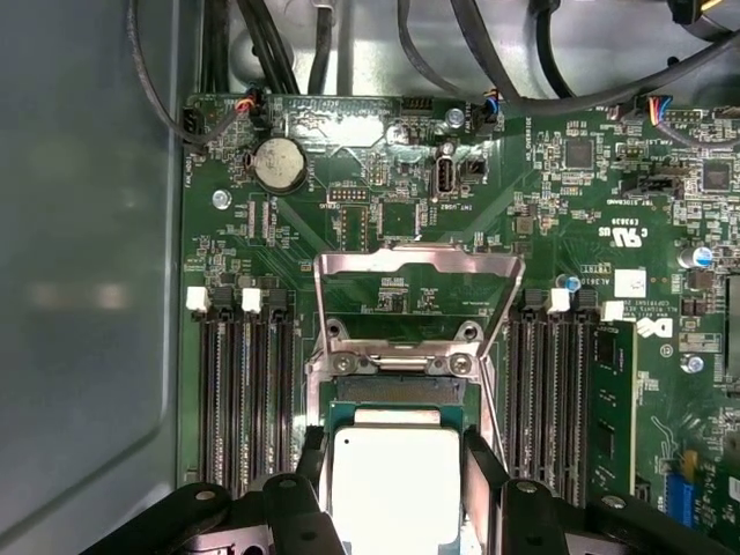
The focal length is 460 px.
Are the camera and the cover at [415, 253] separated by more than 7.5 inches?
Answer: Nope.
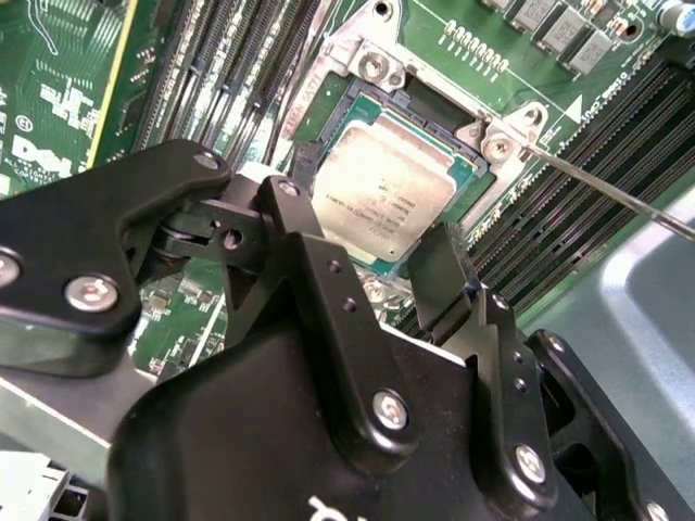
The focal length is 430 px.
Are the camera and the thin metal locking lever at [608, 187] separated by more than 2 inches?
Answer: Yep.
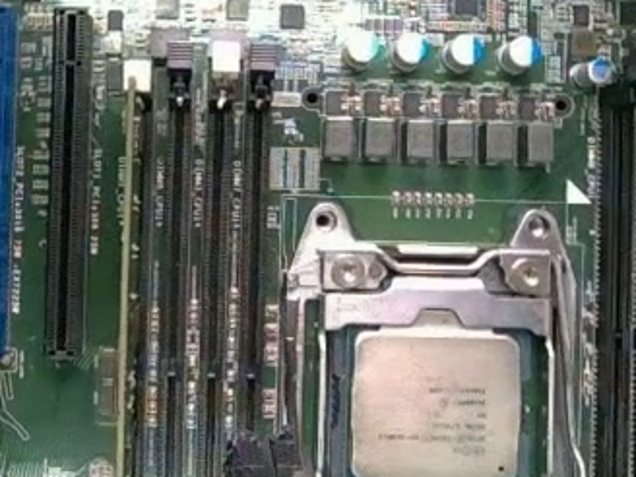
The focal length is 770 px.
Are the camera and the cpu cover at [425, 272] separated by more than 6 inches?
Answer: Yep.
